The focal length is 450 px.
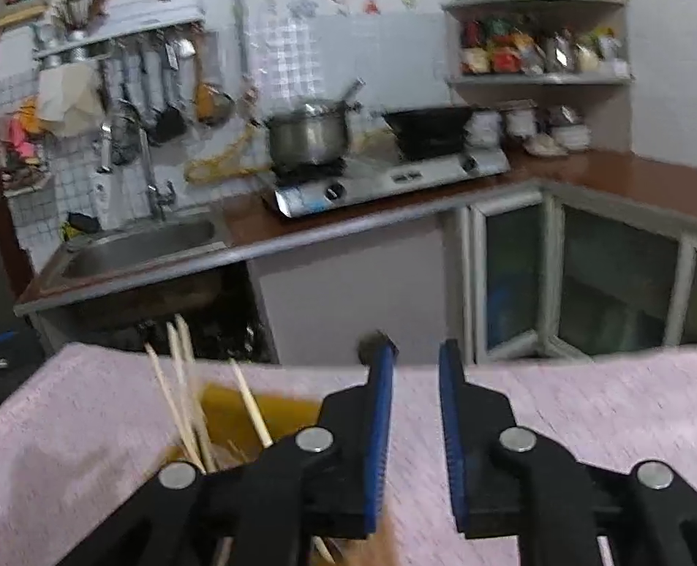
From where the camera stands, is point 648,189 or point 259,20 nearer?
point 648,189

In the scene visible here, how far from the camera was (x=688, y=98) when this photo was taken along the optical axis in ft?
3.78

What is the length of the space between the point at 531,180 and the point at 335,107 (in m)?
0.64

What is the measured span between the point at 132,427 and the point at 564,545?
55.4 centimetres

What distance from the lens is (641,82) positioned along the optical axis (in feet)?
4.34

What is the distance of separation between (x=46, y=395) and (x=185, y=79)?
1119 millimetres

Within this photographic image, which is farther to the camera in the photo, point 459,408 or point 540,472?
point 459,408

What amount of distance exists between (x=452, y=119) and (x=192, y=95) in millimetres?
850

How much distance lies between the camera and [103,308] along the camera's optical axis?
1028 mm

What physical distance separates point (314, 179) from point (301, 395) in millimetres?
775

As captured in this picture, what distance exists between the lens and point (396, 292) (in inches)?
51.66

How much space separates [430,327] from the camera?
1423 millimetres

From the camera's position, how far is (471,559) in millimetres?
307

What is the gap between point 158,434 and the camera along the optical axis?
1.586 ft

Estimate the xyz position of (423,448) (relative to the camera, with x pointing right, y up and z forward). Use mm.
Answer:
(72, -169, 432)

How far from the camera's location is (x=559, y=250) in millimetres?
1348

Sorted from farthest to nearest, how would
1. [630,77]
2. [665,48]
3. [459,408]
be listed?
[630,77] → [665,48] → [459,408]

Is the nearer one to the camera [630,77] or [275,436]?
[275,436]

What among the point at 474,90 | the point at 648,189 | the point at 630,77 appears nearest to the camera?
the point at 648,189

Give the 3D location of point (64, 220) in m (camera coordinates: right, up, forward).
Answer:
(-1.011, 0.187, 1.348)

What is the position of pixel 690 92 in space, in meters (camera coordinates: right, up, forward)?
(1.186, 0.653, 1.136)

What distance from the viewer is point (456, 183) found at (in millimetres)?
1261

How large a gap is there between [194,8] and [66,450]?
133.3 centimetres
